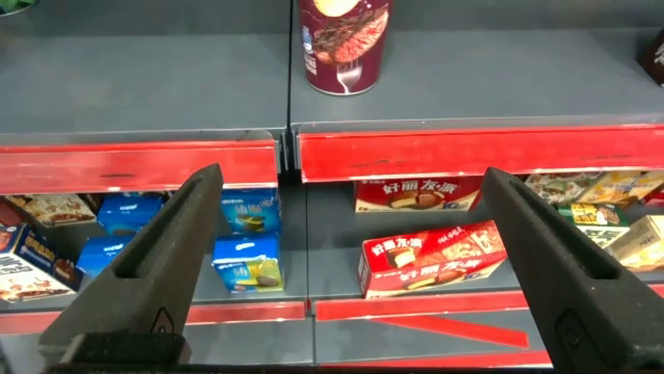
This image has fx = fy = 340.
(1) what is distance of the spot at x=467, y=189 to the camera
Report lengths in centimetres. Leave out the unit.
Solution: 59.2
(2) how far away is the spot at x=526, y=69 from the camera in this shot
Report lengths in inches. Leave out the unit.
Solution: 11.6
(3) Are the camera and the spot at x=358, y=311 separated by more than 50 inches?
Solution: No.
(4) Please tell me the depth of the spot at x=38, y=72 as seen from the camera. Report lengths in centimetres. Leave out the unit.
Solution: 31.8
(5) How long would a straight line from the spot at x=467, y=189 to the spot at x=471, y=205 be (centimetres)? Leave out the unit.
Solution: 5.1
